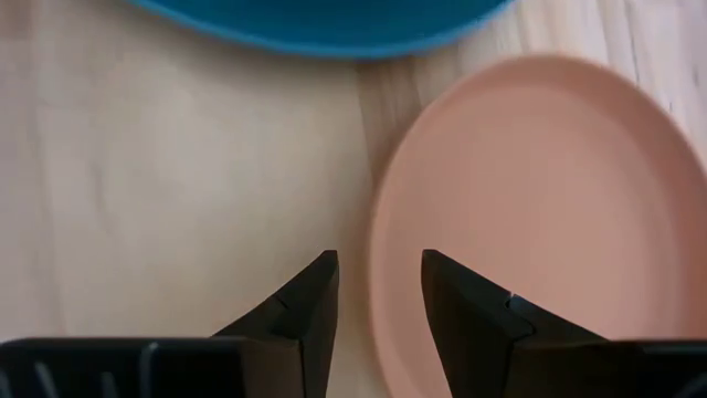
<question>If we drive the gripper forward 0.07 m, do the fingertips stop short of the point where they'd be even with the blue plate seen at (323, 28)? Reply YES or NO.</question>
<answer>NO.</answer>
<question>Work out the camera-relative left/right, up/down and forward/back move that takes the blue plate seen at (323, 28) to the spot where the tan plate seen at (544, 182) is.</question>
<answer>Right 0.101 m, down 0.053 m, forward 0.042 m.</answer>
